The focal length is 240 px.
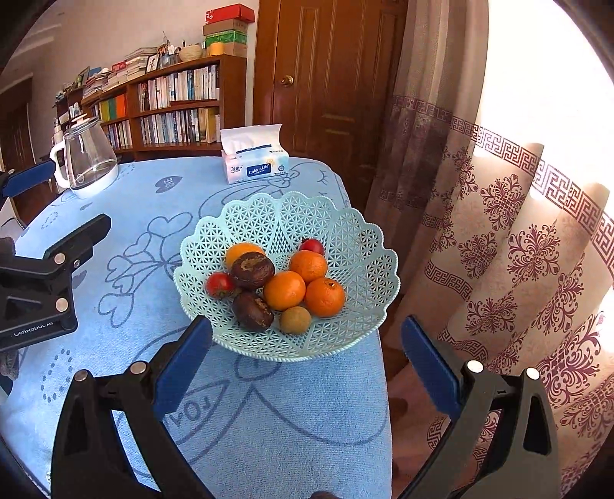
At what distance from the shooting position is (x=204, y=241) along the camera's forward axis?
243mm

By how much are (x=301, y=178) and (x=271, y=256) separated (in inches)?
8.82

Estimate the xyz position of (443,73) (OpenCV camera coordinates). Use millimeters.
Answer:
(478, -613, 529)

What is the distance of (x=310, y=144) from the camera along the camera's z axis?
1.270m

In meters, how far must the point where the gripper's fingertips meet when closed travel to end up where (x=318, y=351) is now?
0.049

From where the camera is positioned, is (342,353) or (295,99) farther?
(295,99)

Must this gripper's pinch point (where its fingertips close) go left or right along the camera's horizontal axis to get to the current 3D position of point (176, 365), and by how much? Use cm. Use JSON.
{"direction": "left", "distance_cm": 5.0}

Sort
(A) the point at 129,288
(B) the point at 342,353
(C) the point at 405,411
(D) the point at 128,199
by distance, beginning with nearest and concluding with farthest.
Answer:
(B) the point at 342,353 < (A) the point at 129,288 < (D) the point at 128,199 < (C) the point at 405,411

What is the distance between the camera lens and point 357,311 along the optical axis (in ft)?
0.710

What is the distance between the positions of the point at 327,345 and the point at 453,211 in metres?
0.519

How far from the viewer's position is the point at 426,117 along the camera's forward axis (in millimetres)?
649

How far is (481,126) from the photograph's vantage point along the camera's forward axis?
0.371 m

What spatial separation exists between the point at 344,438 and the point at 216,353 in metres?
0.134

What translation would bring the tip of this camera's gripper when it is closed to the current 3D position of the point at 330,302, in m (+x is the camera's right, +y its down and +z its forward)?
(0.023, 0.010, 0.083)

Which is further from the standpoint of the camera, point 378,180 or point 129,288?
point 378,180

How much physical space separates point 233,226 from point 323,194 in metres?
0.195

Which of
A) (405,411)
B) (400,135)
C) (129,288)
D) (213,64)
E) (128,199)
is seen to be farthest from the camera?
(213,64)

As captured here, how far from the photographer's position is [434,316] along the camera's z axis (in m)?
0.671

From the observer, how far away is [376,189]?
3.442 feet

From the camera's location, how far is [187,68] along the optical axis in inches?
35.44

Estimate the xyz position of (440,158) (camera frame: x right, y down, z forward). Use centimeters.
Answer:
(51.1, -34.8, 73.0)

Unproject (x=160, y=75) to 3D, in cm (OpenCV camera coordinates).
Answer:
(-88.1, -107.7, 92.7)

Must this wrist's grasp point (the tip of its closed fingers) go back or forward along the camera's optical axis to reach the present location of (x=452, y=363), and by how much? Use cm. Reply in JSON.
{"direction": "back", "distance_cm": 6.2}

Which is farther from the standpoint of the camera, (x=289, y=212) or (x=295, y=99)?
(x=295, y=99)

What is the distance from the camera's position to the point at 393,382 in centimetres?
65.8

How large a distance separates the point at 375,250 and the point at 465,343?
0.404 metres

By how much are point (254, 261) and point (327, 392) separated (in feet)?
0.438
